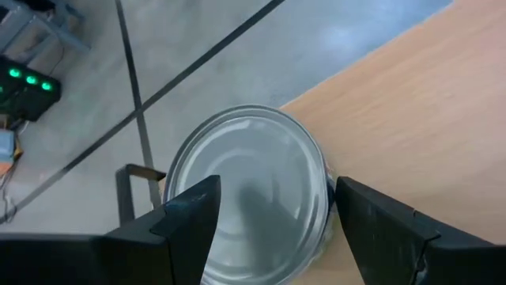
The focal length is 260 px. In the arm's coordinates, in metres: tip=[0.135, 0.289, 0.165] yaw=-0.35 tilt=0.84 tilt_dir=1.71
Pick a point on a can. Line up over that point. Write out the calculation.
Can: at (250, 146)
Where the gripper would land: (278, 189)
Gap right in the picture ~ -0.010 m
Gap up in the picture ~ 0.020 m
Picture right, in the arm's axes = (cos(yaw), sin(yaw)) = (cos(-0.35), sin(-0.35)) = (0.939, -0.343)
Picture up, in the arm's axes = (-sin(yaw), cos(yaw)) = (0.343, 0.939)
Move = gap right * picture right + gap up * picture up = -0.010 * (0.939, -0.343) + 0.020 * (0.343, 0.939) = (-0.003, 0.022) m
Goal = tip + move = (0.135, 0.289) + (-0.003, 0.022) = (0.132, 0.311) m
Length of the move = sqrt((-0.003)**2 + 0.022**2) = 0.022 m
Lined up to begin with (within 0.02 m)? 0.022 >= 0.02, so no
